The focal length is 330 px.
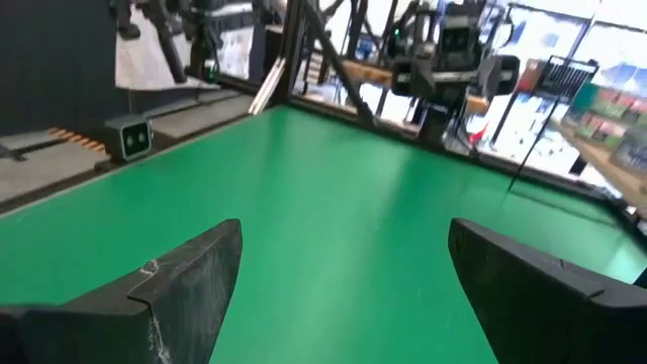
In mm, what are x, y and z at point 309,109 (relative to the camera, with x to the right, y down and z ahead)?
(-29, -178, 830)

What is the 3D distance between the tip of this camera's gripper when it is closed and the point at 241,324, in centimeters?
18.1

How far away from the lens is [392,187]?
1.698 feet

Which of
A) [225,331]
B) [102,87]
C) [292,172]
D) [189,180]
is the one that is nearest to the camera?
[225,331]

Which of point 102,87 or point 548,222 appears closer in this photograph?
point 548,222

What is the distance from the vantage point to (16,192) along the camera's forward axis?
329 mm

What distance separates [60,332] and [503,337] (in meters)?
0.091

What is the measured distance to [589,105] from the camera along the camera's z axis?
17.18 inches

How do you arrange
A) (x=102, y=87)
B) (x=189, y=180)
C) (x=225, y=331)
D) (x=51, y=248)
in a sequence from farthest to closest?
(x=102, y=87)
(x=189, y=180)
(x=51, y=248)
(x=225, y=331)

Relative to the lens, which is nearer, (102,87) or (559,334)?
(559,334)

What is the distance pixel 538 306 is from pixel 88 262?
0.318 meters

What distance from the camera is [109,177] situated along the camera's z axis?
38.3 centimetres

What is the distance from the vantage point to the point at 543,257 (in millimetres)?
77

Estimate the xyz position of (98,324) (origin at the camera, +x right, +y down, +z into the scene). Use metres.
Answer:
(-0.031, 0.020, 0.045)

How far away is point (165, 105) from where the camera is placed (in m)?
3.136

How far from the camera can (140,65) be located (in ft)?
8.820

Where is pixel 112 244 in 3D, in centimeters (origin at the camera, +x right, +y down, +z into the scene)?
(-18.9, 5.8, 29.7)

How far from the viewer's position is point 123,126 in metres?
0.394

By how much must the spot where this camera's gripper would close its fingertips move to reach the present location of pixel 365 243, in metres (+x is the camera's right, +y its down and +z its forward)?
(0.039, 0.051, 0.259)

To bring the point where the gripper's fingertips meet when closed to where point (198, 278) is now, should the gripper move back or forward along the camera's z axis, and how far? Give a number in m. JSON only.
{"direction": "back", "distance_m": 0.035}

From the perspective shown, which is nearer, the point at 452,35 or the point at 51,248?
the point at 51,248

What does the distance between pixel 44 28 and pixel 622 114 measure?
2.748m

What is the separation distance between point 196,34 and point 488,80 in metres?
0.696

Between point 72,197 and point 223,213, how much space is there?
0.508 ft

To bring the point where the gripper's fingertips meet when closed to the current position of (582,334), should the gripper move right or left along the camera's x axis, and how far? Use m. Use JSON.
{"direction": "right", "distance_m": 0.038}

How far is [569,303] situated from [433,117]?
0.704 metres

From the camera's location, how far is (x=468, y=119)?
70.0cm
